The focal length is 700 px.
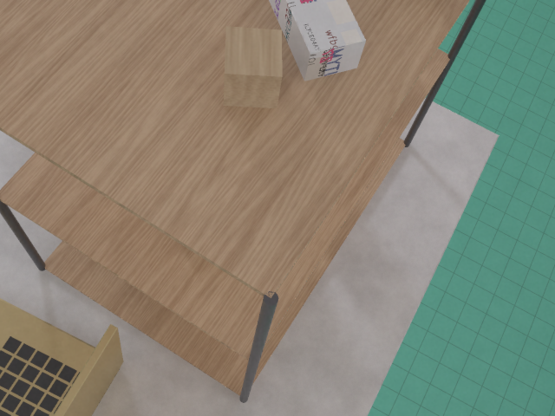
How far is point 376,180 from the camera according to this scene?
0.999 metres

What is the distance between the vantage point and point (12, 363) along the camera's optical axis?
2.790ft

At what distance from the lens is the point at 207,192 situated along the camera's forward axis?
1.649 ft

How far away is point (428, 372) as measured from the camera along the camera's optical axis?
1673 mm

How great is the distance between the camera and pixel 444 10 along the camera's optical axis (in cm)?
59.0

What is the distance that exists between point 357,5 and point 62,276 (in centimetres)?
53.2

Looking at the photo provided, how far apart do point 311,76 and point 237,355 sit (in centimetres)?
45.0

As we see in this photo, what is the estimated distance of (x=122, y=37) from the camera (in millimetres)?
549

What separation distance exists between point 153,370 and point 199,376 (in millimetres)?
56

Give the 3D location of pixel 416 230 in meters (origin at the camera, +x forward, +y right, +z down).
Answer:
(0.980, 0.196, 0.031)

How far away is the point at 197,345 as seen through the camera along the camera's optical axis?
0.883 meters

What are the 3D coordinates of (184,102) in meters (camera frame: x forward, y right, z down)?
(0.531, -0.070, -0.079)

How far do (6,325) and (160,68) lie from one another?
18.72 inches

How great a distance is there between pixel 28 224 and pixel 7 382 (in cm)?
20.7

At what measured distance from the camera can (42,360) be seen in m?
0.855

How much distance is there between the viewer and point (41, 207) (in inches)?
28.10

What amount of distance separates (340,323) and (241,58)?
0.501 meters

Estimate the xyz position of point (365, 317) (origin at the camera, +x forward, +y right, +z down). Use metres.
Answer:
(0.923, 0.116, 0.145)
